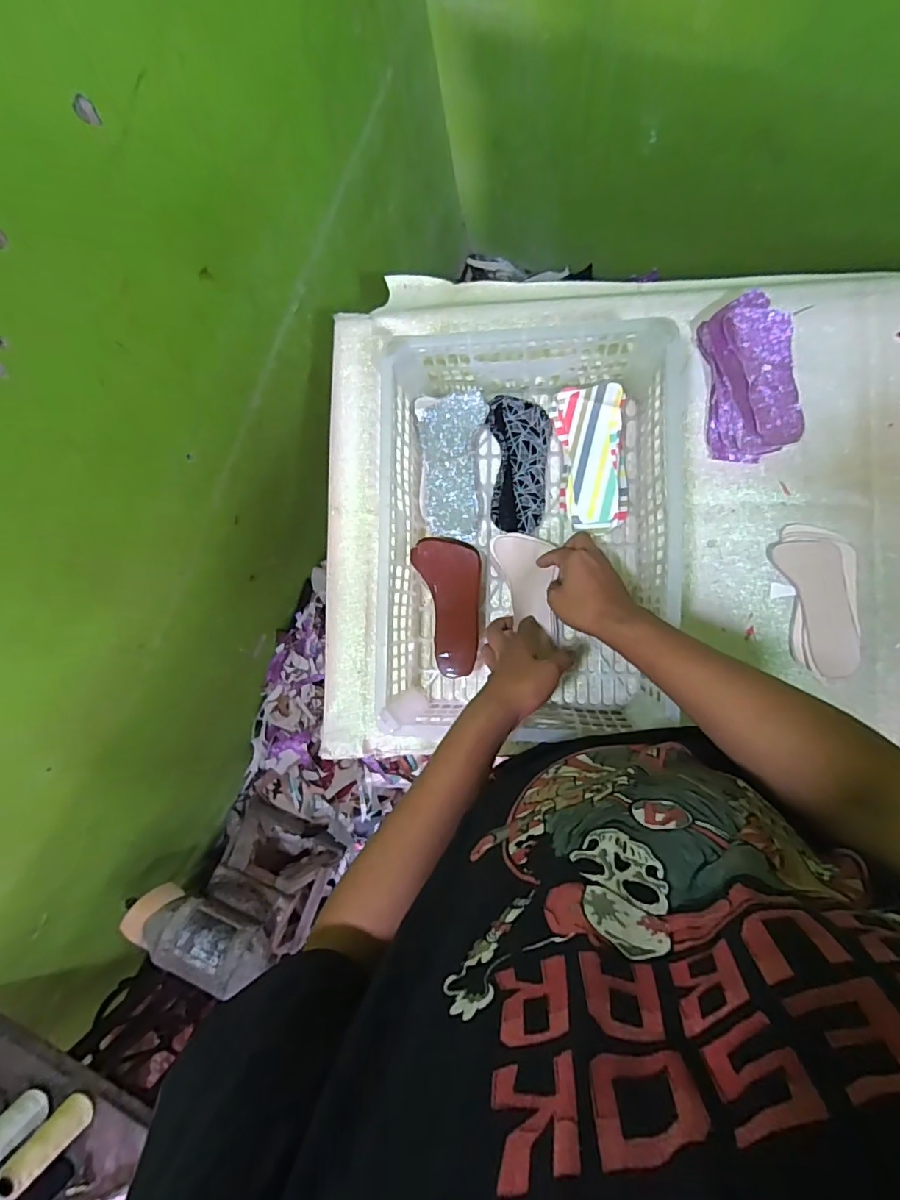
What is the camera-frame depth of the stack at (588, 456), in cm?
66.4
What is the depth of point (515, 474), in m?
0.678
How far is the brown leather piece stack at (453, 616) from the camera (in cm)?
68.6
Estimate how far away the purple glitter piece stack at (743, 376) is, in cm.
64.3
